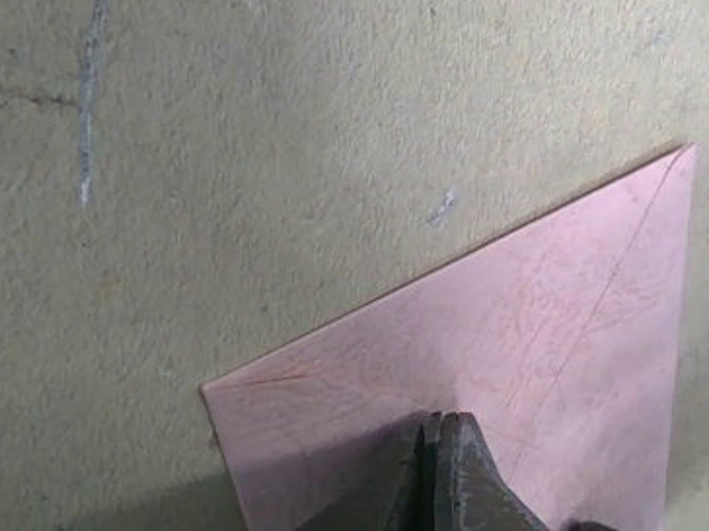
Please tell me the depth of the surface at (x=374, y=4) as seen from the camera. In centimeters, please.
Maybe 11.5 cm.
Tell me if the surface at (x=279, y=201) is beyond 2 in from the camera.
Yes.
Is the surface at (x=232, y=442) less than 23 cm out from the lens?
Yes.
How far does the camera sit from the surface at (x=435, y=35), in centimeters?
The surface at (x=435, y=35) sits about 12.2 cm away.
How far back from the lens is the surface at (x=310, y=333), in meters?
I'd estimate 0.128 m.
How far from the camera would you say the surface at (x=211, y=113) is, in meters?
Estimated at 0.107 m.
